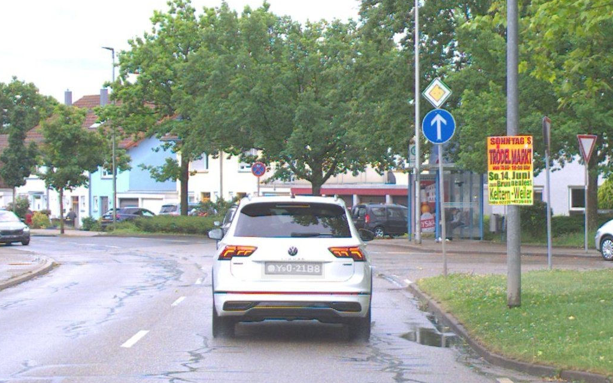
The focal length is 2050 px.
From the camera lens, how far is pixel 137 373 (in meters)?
18.6

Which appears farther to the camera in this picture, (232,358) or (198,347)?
(198,347)

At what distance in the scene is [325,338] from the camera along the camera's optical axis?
23745 mm

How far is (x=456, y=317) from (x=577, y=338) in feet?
21.4

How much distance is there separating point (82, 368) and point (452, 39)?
47.2 metres

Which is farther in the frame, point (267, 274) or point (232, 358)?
point (267, 274)

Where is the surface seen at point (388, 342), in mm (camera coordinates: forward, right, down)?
(22405, 896, 1640)

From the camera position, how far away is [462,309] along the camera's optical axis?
27.4m

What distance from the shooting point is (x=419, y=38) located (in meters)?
70.5

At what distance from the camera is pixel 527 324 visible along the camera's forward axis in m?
23.6

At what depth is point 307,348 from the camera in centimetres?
2236

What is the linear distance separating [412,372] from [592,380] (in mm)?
1951

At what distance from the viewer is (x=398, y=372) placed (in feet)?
62.9

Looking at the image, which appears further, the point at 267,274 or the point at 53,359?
the point at 267,274

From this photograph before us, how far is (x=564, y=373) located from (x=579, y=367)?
144mm

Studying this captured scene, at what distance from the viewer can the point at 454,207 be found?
213 feet

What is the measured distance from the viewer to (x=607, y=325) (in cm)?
2227

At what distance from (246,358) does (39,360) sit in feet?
6.73

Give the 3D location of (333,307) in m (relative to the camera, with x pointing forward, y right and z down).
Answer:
(22.20, 0.29, 1.25)

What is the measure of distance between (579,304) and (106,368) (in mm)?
7945

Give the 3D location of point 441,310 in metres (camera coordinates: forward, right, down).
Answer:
(28.33, 1.87, 1.64)
